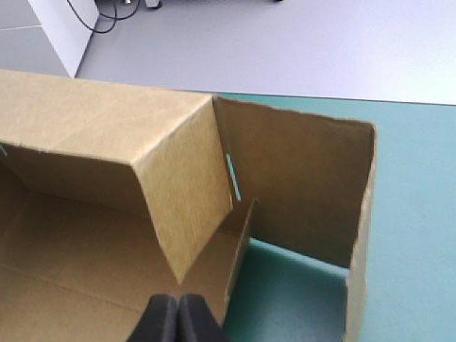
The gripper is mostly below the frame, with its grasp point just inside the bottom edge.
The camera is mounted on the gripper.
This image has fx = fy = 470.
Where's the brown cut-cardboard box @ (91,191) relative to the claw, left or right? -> Left, judging by the image.
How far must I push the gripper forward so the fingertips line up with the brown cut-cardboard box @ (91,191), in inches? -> Roughly 14.8 inches.
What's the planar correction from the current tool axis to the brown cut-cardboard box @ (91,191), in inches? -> Go 3.5 inches to the left and 3.6 inches down.
